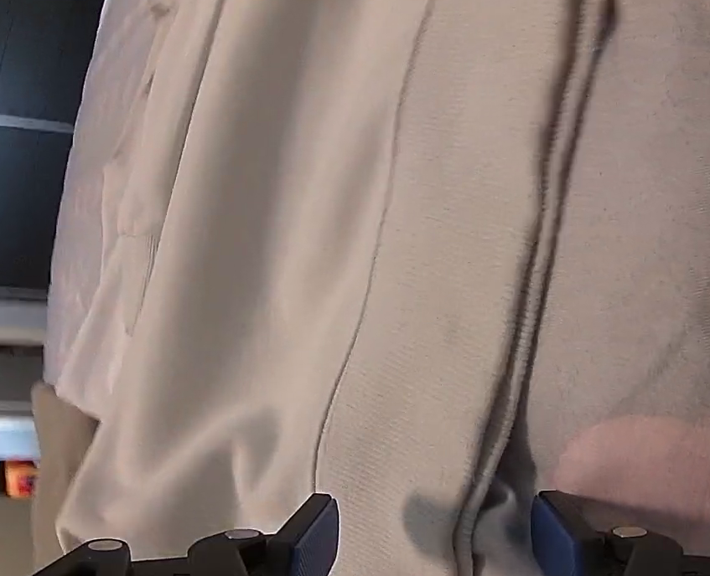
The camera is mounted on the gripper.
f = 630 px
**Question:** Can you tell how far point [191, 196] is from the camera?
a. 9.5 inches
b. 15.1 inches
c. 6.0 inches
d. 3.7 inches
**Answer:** a. 9.5 inches

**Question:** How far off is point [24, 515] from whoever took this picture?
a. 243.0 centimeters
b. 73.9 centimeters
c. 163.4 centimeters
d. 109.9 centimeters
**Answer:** a. 243.0 centimeters

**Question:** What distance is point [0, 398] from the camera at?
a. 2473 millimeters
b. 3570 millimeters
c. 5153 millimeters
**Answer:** b. 3570 millimeters

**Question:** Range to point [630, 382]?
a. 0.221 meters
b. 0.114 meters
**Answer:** b. 0.114 meters

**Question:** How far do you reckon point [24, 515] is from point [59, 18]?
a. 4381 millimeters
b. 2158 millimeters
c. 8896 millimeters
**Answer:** b. 2158 millimeters

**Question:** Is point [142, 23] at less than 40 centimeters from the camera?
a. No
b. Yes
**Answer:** a. No

